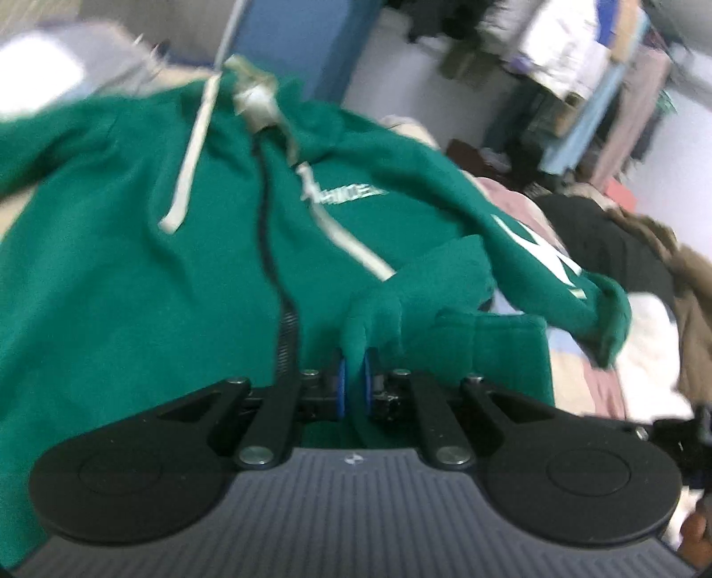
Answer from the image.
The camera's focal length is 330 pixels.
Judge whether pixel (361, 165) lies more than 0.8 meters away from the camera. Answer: No.
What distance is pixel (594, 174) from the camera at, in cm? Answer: About 141.4 centimeters.
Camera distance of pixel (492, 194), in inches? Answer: About 27.9 inches.
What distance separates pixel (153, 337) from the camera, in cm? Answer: About 18.4 centimeters.
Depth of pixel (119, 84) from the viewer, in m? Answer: About 0.384 meters.
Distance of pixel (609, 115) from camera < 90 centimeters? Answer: No.
